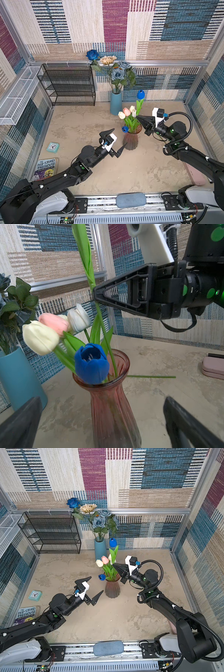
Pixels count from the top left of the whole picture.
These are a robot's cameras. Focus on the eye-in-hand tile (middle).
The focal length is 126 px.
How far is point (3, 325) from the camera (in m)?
0.39
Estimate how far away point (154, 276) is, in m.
0.17
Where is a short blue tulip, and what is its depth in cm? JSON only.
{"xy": [91, 363], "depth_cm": 10.6}
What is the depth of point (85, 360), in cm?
11.1
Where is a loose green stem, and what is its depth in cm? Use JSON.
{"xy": [150, 376], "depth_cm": 46.1}
